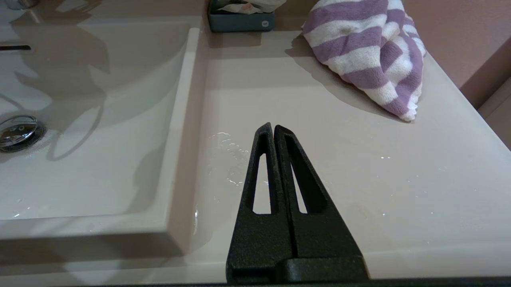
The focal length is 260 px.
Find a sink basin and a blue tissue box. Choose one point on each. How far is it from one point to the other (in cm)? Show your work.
Sink basin: pixel (98, 80), depth ≈ 41.1 cm
Blue tissue box: pixel (226, 21), depth ≈ 42.5 cm
Gap across the image ≈ 22.8 cm
Depth gap = 42.5 − 41.1 = 1.4 cm
Total distance = √(gap across the image² + depth gap²) = √(22.8² + 1.4²) = 22.8 cm
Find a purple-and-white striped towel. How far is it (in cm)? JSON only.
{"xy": [361, 35], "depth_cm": 32.4}
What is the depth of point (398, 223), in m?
0.247
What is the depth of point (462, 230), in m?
0.241
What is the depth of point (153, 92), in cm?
38.3
